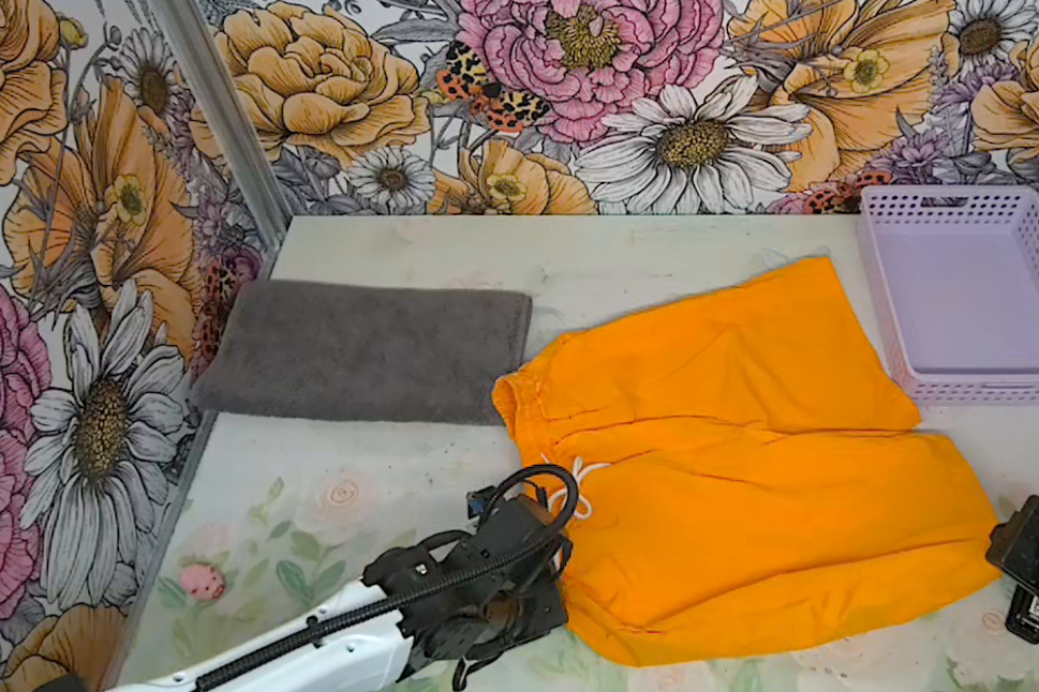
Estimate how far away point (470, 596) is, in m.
0.643
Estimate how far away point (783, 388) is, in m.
1.038
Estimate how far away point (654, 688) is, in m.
0.820
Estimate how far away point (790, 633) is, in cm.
79.6
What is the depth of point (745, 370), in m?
1.039
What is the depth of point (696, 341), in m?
1.076
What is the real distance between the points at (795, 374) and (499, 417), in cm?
38.1
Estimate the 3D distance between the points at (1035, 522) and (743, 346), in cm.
47.2
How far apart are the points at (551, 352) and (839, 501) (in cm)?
38.5
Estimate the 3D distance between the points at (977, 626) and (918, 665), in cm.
8.1
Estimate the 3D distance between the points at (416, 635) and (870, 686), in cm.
49.9
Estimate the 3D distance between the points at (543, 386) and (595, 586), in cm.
24.6
